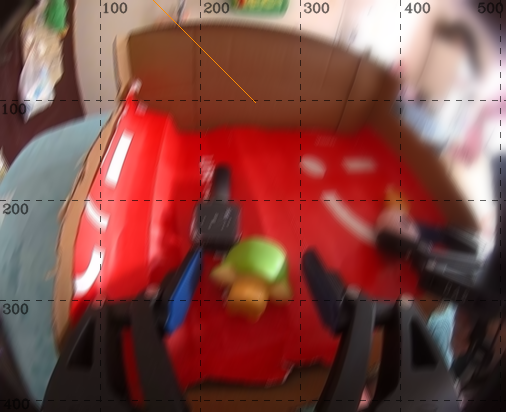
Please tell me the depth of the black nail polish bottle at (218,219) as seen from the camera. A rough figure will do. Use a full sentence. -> The black nail polish bottle at (218,219) is at a depth of 5 inches.
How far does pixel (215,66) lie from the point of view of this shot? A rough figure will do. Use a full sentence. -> Seen from the camera, pixel (215,66) lies at a depth of 7 inches.
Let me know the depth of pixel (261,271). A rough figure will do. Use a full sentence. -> Pixel (261,271) has a depth from the camera of 4 inches.
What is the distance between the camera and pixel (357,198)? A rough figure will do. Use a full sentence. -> Pixel (357,198) appears at a camera distance of 8 inches.
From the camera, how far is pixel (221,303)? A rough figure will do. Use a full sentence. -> The camera sees pixel (221,303) at a depth of 4 inches.
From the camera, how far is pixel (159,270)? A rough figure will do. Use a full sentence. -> Pixel (159,270) lies at roughly 4 inches from the camera.
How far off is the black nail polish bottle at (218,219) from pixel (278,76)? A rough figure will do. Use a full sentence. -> The distance from pixel (278,76) to the black nail polish bottle at (218,219) is 7 inches.
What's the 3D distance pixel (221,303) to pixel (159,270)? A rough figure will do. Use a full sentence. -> The distance of pixel (221,303) from pixel (159,270) is about 2 inches.
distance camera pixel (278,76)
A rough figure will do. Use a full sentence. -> From the lens, pixel (278,76) is about 8 inches away.
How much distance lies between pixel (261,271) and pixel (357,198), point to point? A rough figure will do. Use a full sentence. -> Pixel (261,271) and pixel (357,198) sit about 6 inches from each other.
